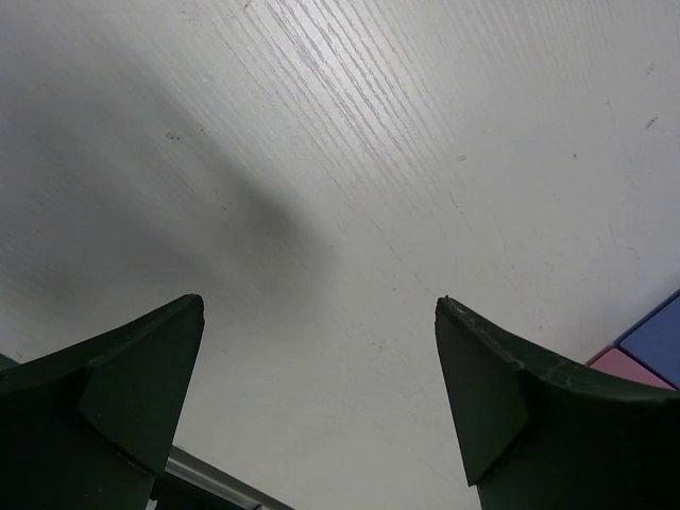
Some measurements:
Ignoring sideways offset, the bins at x=648, y=351 are ahead of the fingertips along the gripper's pointing direction by 0.06 meters.
Horizontally, the bins at x=648, y=351 are offset from the gripper to the right.
